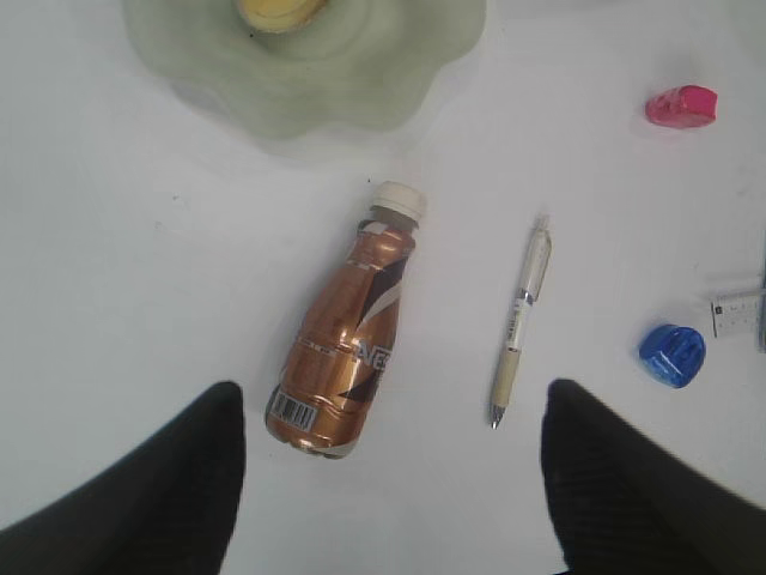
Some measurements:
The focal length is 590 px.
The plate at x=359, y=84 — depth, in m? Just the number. 0.385
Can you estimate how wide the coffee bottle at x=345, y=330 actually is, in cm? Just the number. 5.4
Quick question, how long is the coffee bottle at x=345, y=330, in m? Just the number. 0.163
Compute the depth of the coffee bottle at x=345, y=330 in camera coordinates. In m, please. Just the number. 0.333
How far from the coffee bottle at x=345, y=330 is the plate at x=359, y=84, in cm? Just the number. 16.3
